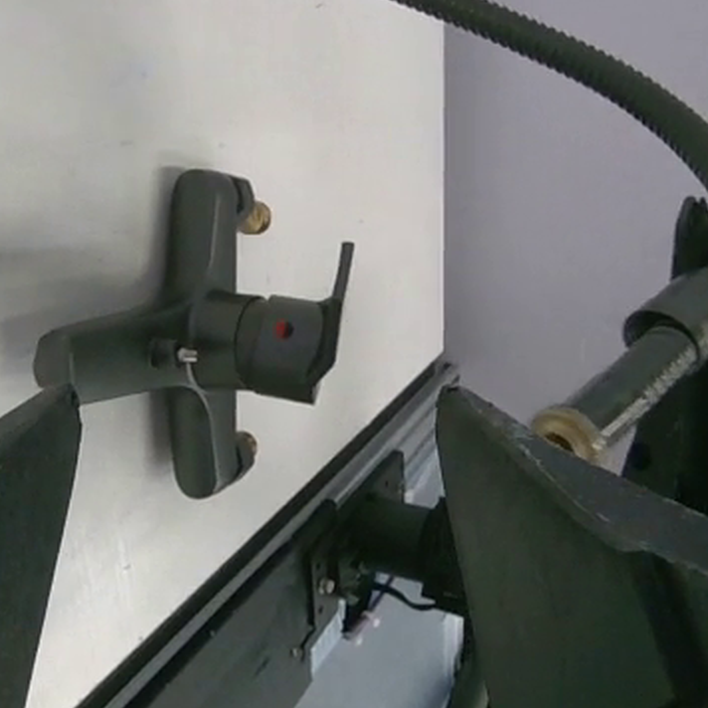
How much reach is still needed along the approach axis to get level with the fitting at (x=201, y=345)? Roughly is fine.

~14 cm

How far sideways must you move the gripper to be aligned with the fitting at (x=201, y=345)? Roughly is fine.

left: 3 cm

